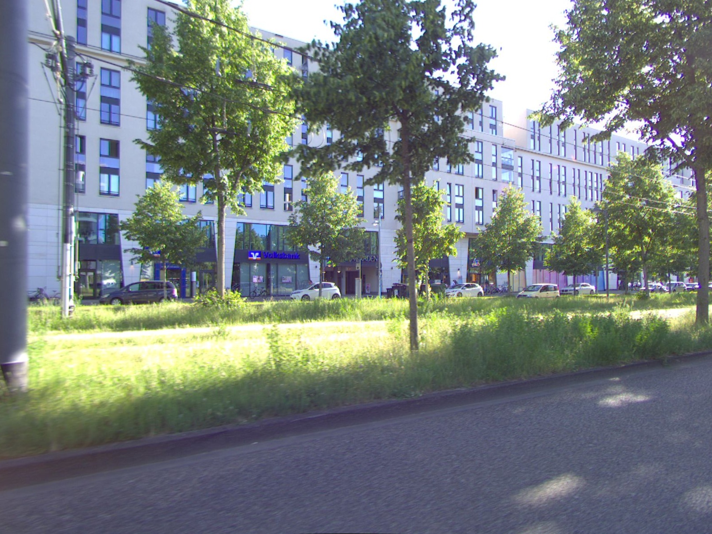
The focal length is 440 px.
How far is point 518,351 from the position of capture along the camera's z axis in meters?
6.26

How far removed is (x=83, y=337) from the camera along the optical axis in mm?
9130

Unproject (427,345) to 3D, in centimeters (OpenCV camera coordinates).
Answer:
(111, 118, 683)

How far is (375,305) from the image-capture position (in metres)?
17.3

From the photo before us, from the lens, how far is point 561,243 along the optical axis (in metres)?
48.4

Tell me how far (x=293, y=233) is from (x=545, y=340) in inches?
1062

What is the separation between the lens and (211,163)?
52.7 ft

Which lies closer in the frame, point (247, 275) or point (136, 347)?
point (136, 347)

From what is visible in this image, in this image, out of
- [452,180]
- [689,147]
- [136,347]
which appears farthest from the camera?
[452,180]

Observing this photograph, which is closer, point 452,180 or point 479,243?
point 479,243

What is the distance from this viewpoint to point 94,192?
117 feet

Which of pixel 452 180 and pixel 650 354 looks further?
pixel 452 180

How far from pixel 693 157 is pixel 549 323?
6.66 meters

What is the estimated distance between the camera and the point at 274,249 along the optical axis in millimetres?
43413

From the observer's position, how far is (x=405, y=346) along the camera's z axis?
628cm

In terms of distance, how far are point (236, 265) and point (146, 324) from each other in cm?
2983

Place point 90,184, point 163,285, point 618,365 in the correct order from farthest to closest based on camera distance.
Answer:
point 90,184
point 163,285
point 618,365

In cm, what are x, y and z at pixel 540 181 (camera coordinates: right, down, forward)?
(2719, -1205, 6500)

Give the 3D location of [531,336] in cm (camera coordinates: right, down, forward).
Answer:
(258, 98, 649)

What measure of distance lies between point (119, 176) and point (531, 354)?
38416mm

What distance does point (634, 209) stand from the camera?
101 feet

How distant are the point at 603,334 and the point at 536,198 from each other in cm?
6273

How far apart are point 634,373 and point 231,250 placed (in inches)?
1500
